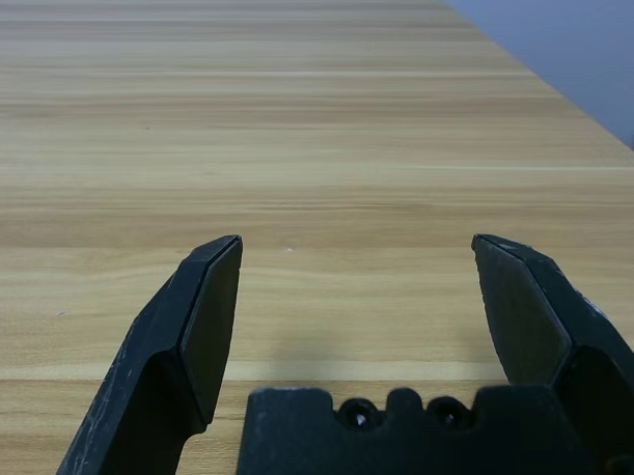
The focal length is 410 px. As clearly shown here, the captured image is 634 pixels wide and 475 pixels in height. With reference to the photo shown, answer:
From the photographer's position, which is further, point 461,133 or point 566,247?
point 461,133

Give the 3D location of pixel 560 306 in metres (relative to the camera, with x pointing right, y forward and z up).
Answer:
(0.050, 0.084, -0.014)

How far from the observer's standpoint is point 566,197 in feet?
0.85

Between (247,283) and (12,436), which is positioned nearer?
(12,436)

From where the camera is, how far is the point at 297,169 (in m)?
0.28

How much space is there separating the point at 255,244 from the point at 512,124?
10.40 inches

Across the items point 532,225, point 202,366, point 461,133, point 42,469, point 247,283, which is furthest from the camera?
point 461,133

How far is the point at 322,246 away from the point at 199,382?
0.14 metres

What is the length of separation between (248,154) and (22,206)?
0.481ft

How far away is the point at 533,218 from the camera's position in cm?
24.1

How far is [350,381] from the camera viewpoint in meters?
0.15

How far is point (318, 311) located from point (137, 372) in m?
0.11

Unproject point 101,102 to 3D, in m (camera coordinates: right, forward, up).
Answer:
(-0.205, 0.384, 0.129)

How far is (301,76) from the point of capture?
1.476 ft

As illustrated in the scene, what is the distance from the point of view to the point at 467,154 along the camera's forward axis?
1.012 feet

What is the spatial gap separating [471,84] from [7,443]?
18.21 inches

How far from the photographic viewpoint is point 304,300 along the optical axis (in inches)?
7.36

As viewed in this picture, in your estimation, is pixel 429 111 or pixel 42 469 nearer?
pixel 42 469

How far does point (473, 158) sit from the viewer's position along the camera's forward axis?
302 millimetres

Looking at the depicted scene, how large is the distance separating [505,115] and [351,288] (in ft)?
0.90

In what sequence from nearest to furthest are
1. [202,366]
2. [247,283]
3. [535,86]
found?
[202,366] < [247,283] < [535,86]

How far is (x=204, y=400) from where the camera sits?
9.0cm

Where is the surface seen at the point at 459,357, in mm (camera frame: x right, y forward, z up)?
(57, 163, -48)
